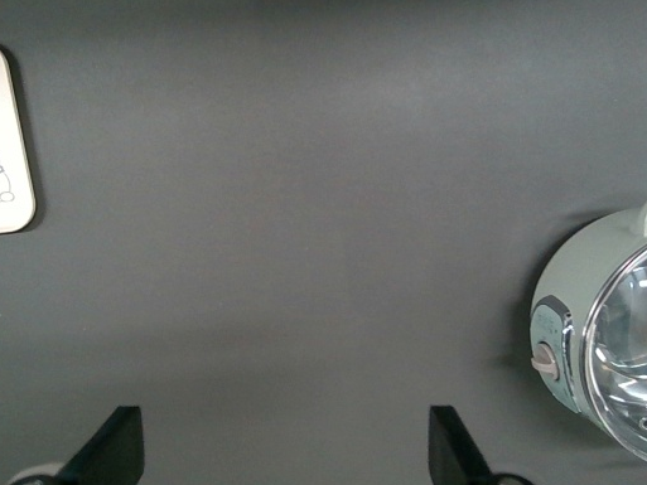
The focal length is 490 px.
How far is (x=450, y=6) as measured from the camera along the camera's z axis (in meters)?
0.540

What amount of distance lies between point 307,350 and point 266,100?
0.991 ft

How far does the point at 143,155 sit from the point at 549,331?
19.14 inches

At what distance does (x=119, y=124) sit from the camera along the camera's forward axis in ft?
1.847

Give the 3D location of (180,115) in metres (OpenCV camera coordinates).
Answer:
(-0.165, -0.147, 0.561)

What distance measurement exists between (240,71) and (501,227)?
350 millimetres

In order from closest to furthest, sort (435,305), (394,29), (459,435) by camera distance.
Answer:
(459,435) → (394,29) → (435,305)

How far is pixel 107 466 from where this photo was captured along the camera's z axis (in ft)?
0.407

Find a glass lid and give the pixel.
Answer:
(633, 325)

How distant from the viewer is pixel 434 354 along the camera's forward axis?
0.597 m

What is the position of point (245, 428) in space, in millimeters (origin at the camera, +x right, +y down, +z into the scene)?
(-100, 238, 614)

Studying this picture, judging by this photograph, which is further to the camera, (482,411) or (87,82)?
(482,411)

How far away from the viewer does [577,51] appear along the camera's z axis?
1.788ft

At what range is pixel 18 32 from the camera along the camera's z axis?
21.66 inches

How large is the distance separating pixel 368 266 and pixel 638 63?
0.371 metres

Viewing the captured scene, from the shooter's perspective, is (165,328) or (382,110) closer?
(382,110)

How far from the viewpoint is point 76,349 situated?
1.975ft

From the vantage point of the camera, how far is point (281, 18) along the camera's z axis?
0.544 metres
